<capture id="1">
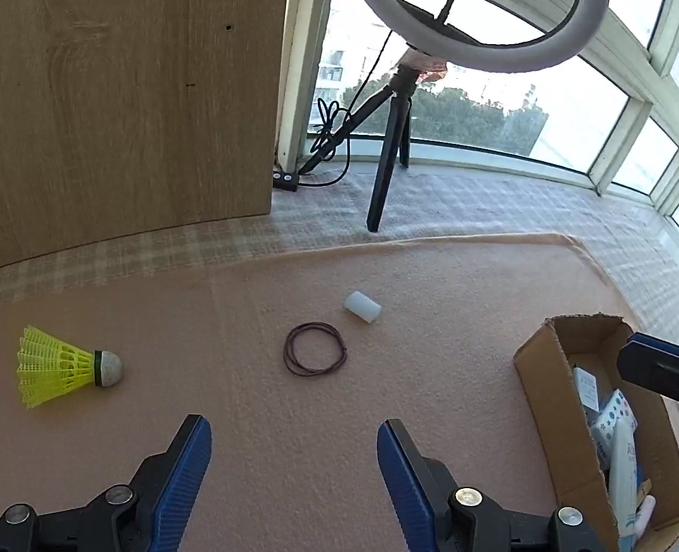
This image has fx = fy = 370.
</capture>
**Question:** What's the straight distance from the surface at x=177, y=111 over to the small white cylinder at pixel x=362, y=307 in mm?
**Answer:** 248 mm

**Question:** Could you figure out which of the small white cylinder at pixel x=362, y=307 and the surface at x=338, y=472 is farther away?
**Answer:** the small white cylinder at pixel x=362, y=307

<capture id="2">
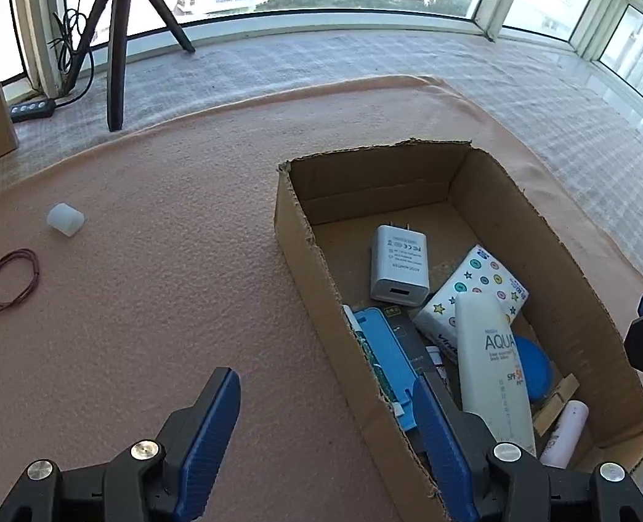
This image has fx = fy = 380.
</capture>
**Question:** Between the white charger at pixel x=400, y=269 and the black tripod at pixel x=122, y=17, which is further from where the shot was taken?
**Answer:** the black tripod

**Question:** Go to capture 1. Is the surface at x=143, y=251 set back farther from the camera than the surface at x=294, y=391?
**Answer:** yes

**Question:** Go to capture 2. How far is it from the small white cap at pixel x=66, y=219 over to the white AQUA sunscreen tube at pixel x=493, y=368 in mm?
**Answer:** 302 mm

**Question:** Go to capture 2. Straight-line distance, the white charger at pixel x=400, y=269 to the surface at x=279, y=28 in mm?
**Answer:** 464 mm

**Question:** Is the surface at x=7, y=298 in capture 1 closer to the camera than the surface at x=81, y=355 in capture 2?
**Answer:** no

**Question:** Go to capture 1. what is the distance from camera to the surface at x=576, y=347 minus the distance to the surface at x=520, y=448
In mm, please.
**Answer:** 83 mm

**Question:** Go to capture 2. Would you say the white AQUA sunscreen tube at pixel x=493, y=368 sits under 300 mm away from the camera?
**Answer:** yes

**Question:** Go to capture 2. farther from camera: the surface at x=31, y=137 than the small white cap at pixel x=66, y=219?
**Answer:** yes

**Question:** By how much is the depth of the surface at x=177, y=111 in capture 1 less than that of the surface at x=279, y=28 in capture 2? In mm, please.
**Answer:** 209 mm

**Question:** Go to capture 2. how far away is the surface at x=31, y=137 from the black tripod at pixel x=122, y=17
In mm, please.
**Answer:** 158 mm

